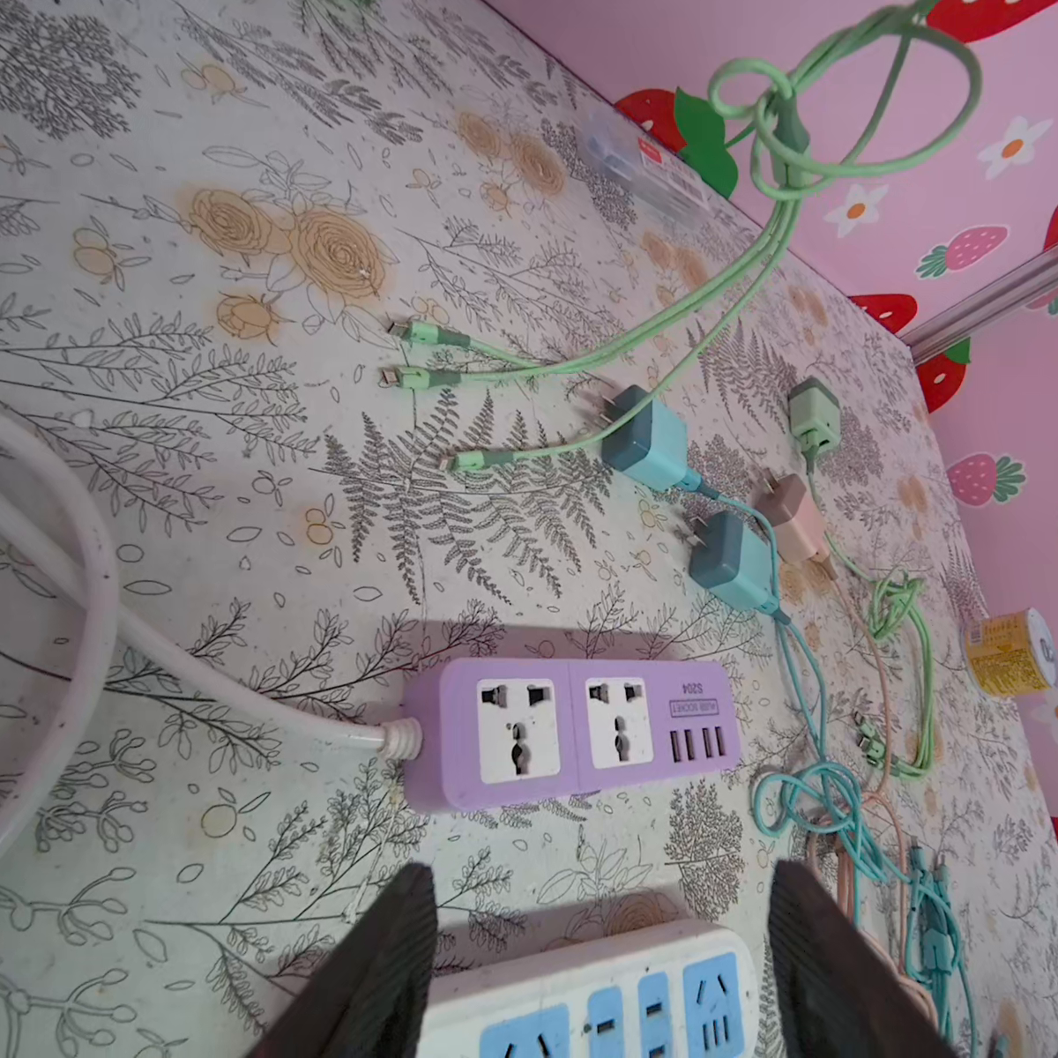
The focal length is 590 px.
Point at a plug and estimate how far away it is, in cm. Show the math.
Location: (816, 413)
Edge pixels: (798, 384), (830, 448)
Apparent span = sqrt((830 - 798)^2 + (448 - 384)^2) = 72 px
Actual span: about 5.7 cm
Distance = focal length * actual span / apparent span = 590 * 5.7 / 72 = 46.7 cm
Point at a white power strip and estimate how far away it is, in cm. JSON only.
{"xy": [645, 994], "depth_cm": 22.4}
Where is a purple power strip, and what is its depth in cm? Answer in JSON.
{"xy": [540, 729], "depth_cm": 22.5}
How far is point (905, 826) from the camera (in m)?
0.44
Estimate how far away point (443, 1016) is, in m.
0.18
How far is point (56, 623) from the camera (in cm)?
16.8
